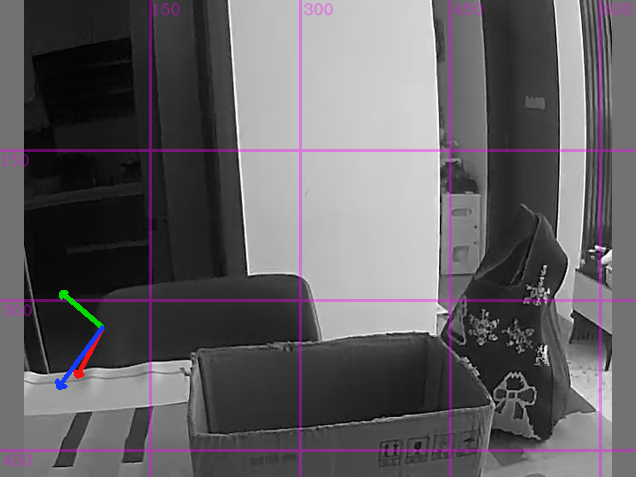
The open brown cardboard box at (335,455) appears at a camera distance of 37 centimetres.
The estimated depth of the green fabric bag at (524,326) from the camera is 56 centimetres.
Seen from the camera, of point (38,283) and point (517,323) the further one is point (38,283).
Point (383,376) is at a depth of 52 centimetres.
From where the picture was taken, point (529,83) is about 327 centimetres away.
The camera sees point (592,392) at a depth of 212 centimetres.
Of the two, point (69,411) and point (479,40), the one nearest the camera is point (69,411).
